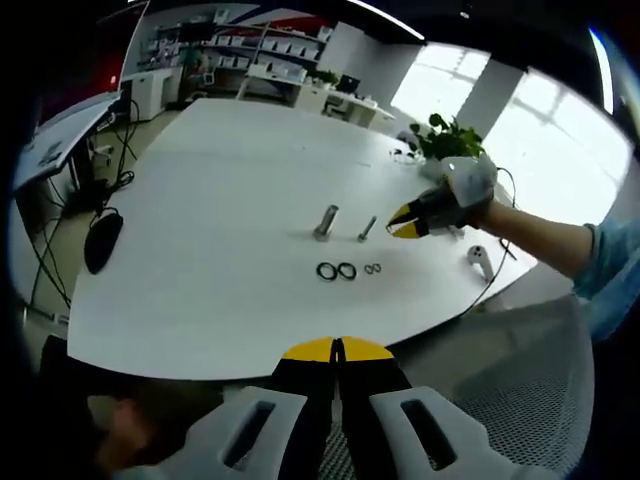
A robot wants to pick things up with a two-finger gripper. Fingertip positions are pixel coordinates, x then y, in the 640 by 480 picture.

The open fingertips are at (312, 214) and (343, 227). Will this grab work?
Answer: Yes

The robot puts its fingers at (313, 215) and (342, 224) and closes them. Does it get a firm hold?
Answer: Yes

